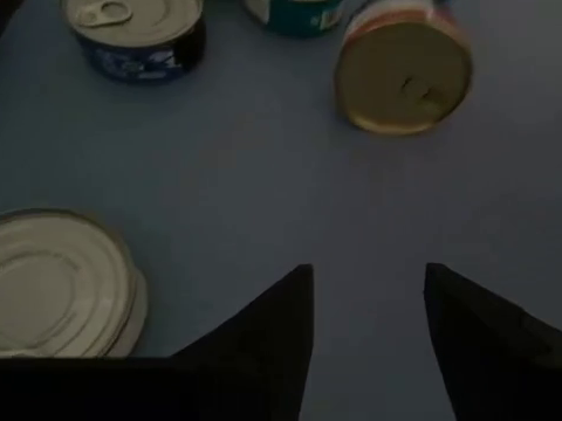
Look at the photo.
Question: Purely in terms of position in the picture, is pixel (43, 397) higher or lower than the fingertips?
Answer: lower

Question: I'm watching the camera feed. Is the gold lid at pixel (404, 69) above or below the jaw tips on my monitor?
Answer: above

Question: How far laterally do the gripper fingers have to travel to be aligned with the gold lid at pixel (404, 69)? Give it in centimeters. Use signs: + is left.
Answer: -3.3

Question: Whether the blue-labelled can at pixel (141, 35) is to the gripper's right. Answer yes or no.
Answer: no

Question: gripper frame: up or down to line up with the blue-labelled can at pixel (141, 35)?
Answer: up

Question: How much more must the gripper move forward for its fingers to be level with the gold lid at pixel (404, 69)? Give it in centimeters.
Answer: 15.5

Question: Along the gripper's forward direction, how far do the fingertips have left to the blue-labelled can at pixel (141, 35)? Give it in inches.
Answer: 6.4

